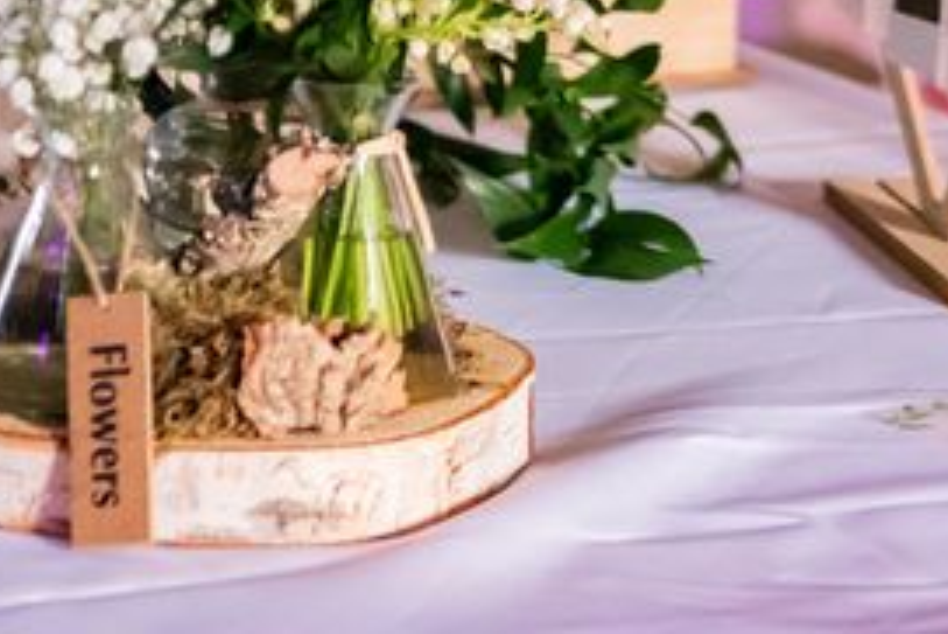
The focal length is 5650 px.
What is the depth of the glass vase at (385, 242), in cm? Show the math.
Endpoints: (357, 84), (414, 400)
Physical size ≈ 10.6 cm
Size in the image = √((414 - 357)² + (400 - 84)²) = 321 px
Depth = focal length · physical size / size in the image = 5650 · 10.6 / 321 = 186.6 cm
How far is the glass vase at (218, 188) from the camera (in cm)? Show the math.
Endpoints: (178, 102), (178, 261)
Physical size ≈ 5.2 cm
Size in the image = 261 - 102 = 159 px
Depth = focal length · physical size / size in the image = 5650 · 5.2 / 159 = 184.8 cm
